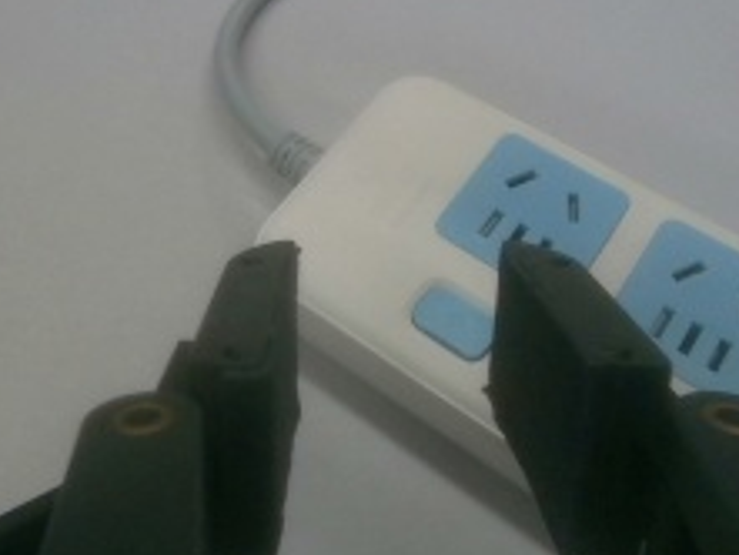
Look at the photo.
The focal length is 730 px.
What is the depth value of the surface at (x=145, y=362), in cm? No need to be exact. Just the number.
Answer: 19
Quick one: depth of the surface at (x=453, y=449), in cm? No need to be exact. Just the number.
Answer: 18
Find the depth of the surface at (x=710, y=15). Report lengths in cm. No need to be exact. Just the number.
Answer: 23
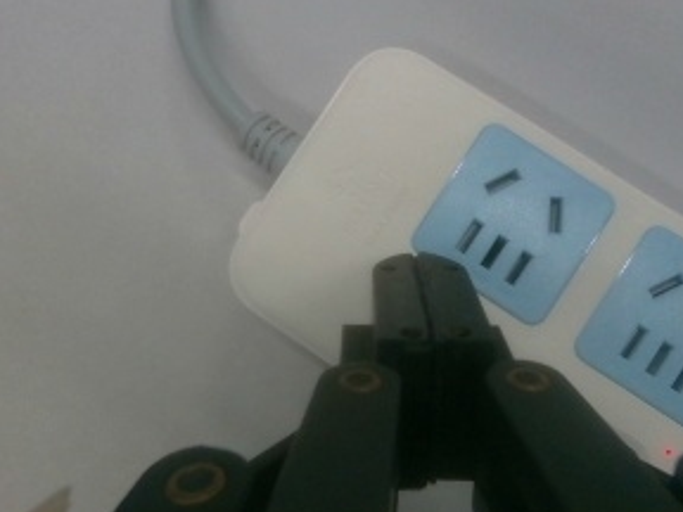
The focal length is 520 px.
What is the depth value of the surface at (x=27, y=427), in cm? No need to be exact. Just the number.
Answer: 15
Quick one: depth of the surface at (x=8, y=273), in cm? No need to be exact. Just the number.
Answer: 16
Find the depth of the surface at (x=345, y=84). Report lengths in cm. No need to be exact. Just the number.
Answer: 12
